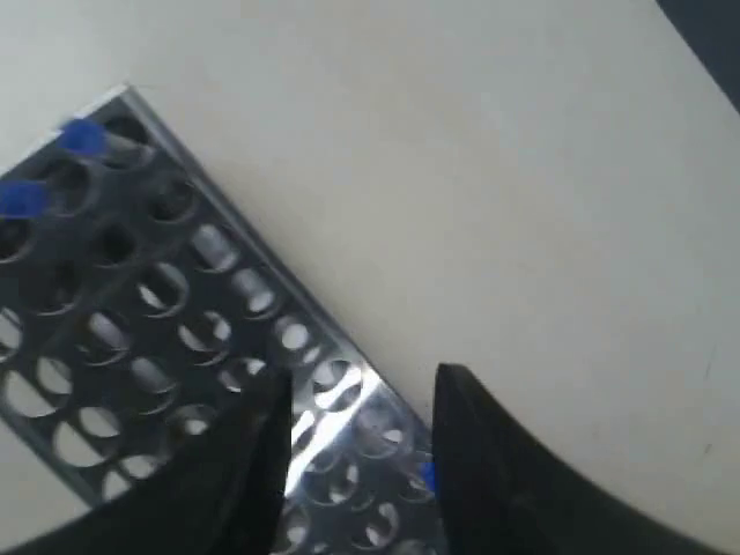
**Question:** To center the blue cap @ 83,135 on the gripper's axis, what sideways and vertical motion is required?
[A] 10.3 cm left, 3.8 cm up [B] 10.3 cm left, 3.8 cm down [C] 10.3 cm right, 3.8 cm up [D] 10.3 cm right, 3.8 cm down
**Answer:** [A] 10.3 cm left, 3.8 cm up

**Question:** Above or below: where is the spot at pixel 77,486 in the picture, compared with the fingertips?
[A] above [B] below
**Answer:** [B] below

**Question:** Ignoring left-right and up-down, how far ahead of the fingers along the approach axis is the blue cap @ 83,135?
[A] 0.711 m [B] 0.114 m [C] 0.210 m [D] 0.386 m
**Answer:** [B] 0.114 m

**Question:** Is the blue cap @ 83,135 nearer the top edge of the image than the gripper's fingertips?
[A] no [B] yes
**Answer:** [B] yes

